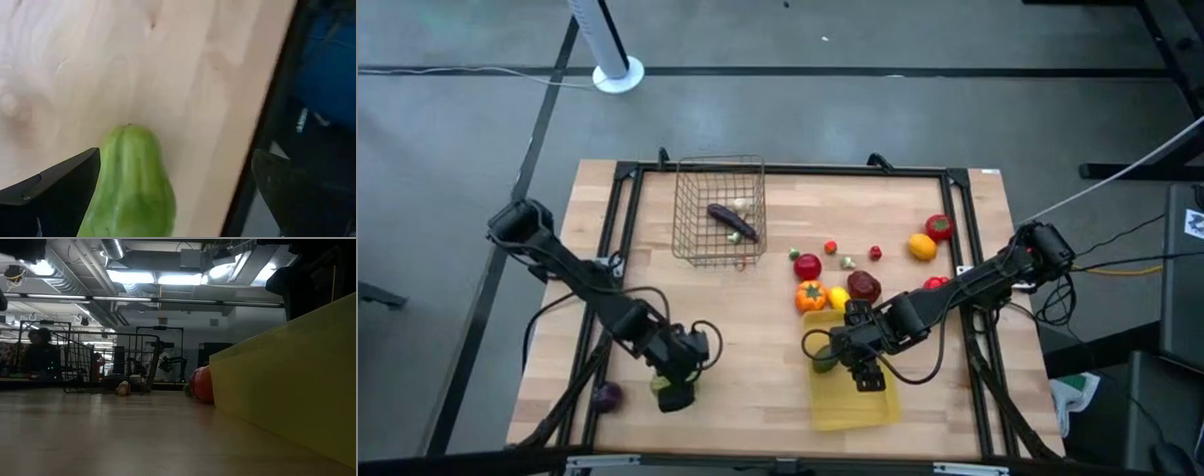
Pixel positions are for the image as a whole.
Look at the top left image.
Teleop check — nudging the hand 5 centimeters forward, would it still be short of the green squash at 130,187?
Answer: no
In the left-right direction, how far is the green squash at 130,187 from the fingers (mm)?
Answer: About 23 millimeters to the left.
